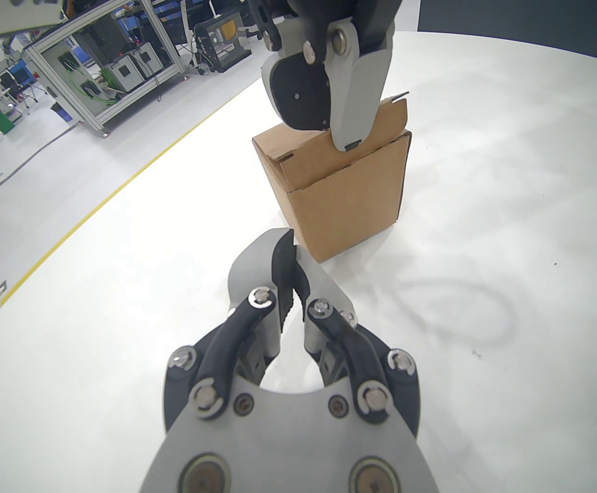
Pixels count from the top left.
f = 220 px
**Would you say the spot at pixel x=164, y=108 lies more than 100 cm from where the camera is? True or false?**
True

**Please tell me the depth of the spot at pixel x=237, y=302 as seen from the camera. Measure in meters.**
0.090 m

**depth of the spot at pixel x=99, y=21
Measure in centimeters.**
203.5 cm

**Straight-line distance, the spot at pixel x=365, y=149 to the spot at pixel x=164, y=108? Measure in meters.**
2.817 m

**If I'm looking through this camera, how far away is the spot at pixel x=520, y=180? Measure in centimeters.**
18.6 cm

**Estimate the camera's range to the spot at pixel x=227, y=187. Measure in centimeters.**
28.2 cm

